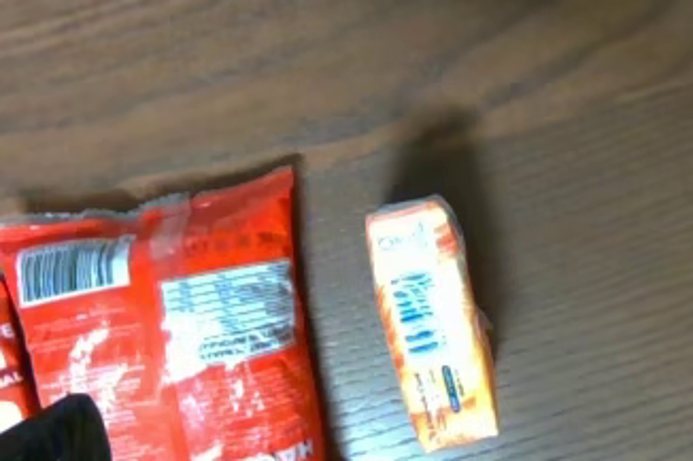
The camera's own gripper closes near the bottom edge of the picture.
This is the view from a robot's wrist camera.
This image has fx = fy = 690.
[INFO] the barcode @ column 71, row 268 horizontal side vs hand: left
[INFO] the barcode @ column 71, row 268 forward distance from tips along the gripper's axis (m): 0.131
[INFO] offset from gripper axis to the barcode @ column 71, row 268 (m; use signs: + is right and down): [-0.127, 0.052]
